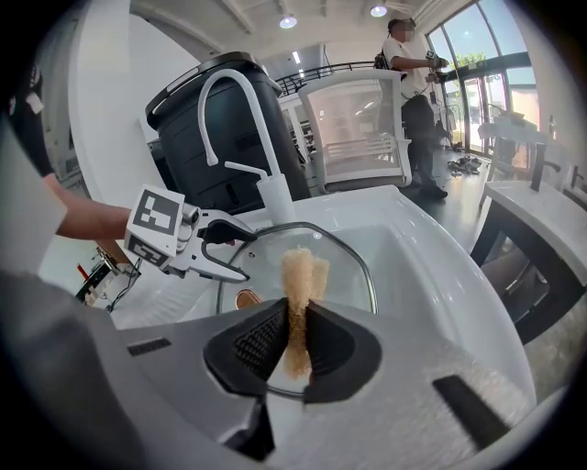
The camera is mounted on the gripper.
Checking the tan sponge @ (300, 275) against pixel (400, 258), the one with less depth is the tan sponge @ (300, 275).
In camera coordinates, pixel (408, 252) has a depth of 16.3 cm.
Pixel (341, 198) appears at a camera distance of 30.5 cm.
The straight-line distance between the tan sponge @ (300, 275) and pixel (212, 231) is 20.8 cm.
